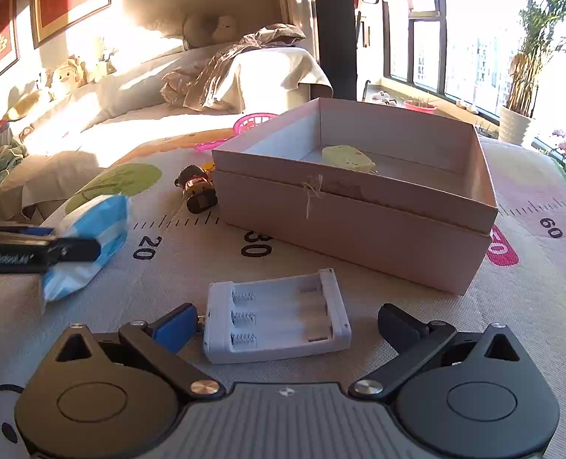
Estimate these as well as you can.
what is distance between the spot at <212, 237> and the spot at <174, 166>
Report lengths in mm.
around 187 mm

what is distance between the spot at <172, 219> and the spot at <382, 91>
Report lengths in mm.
around 3736 mm

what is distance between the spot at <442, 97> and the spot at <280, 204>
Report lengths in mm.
around 3137 mm

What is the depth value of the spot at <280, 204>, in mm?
around 185 mm

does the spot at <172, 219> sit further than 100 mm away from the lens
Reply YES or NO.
YES

